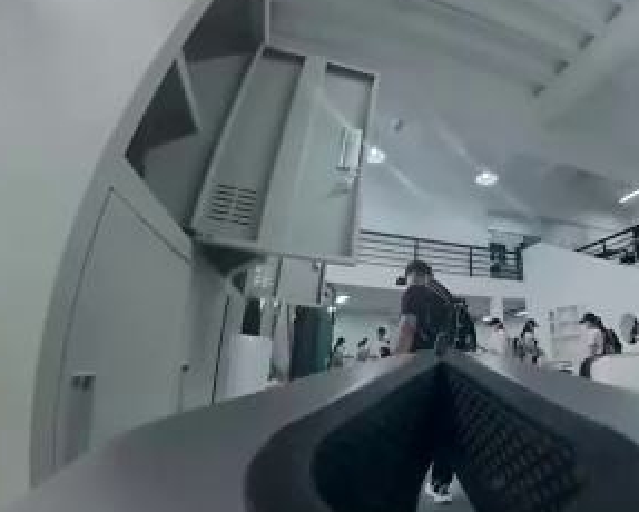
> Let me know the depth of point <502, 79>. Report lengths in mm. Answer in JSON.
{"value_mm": 1720}
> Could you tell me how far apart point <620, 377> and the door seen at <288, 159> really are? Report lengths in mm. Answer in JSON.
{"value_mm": 538}
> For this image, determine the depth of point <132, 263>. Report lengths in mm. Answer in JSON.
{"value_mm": 342}
